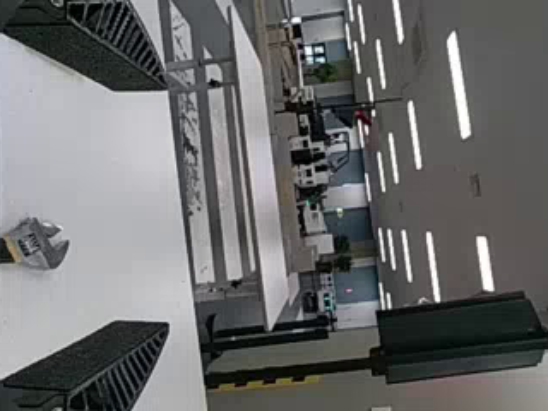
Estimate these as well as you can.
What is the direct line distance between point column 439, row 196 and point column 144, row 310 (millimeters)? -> About 5785 mm.
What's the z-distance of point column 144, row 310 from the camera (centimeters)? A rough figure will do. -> About 53 cm.
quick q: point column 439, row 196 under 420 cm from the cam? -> no
